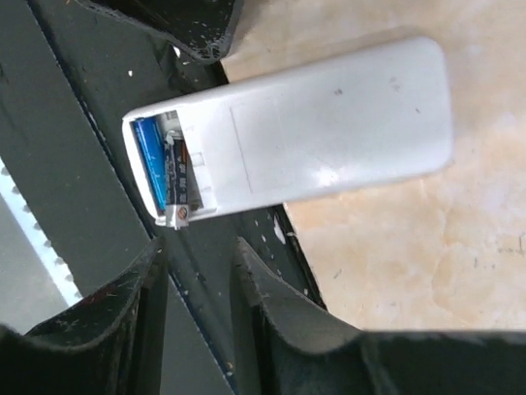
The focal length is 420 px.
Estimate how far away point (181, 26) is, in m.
0.147
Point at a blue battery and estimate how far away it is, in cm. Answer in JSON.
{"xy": [148, 137], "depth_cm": 18.4}
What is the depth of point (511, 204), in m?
0.182
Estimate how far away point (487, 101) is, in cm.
17.0
